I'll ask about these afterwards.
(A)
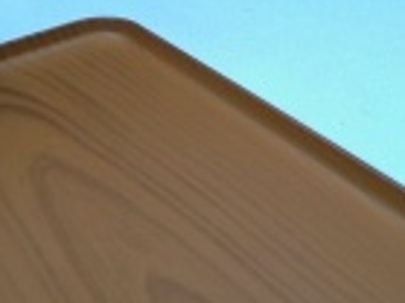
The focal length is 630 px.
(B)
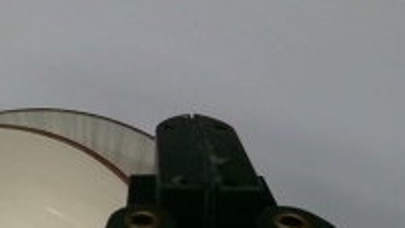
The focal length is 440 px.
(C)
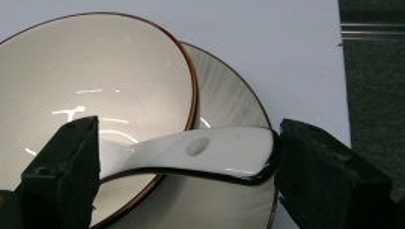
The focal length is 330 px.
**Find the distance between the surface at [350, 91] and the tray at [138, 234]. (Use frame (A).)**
~17.2 cm

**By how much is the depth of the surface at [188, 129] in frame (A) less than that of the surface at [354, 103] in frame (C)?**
66.2 cm

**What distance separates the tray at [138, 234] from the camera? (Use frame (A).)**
~28.5 cm

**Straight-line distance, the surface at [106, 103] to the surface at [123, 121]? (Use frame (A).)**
~2.2 cm

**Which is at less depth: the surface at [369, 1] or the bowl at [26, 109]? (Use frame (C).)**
the bowl at [26, 109]

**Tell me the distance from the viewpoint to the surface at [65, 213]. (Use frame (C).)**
~6.6 cm

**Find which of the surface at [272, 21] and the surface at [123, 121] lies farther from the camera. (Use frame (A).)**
the surface at [272, 21]

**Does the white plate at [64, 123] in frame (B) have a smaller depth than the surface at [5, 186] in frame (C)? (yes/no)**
no

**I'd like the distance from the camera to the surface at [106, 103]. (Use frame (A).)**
~37.5 cm

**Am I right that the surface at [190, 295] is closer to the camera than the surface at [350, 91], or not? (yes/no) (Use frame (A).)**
yes

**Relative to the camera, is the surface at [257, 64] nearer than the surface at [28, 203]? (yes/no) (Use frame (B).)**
no

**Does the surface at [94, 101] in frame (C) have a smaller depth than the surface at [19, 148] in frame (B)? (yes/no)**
no

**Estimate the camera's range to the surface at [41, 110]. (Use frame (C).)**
~15.7 cm

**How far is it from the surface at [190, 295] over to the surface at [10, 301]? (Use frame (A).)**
~7.4 cm

